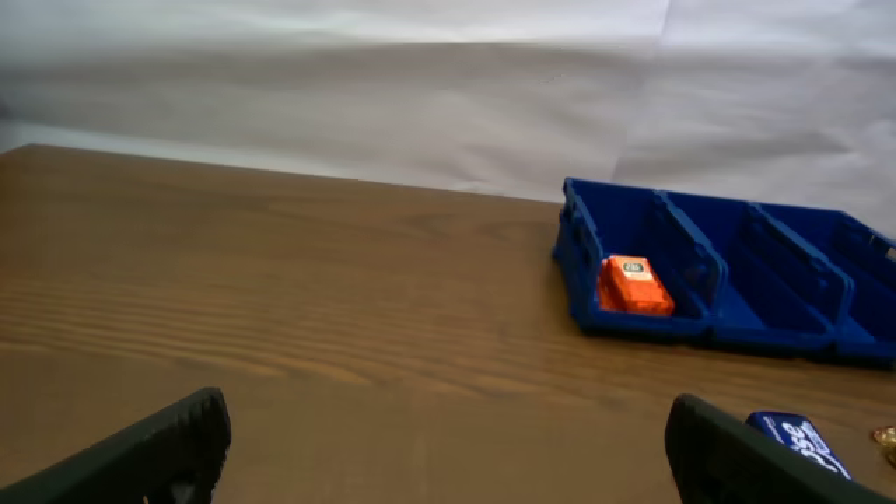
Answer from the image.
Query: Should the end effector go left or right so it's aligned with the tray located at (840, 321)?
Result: Right, no doubt.
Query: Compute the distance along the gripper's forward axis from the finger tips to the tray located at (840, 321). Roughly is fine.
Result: About 24 centimeters, forward only.
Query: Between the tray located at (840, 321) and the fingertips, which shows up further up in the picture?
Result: In the picture, the tray located at (840, 321) appears further up.
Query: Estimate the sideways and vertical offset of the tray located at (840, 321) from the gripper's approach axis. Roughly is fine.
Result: Move 30 centimeters right and 13 centimeters down.
